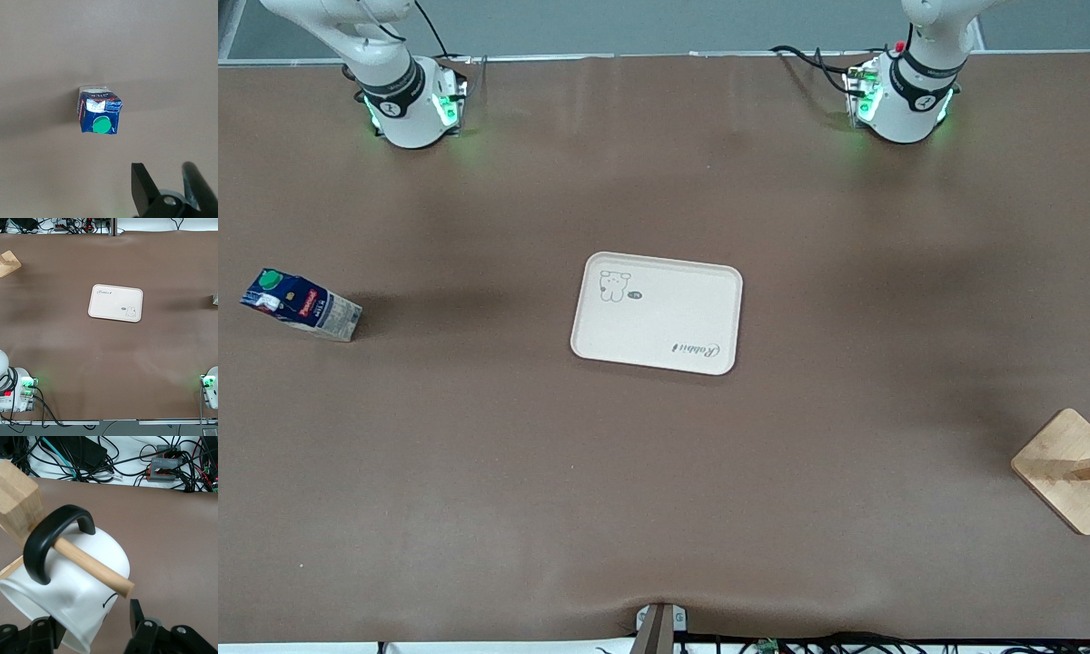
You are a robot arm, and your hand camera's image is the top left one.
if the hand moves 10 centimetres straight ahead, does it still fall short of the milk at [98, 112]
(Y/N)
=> Y
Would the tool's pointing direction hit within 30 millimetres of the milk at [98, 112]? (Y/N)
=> N
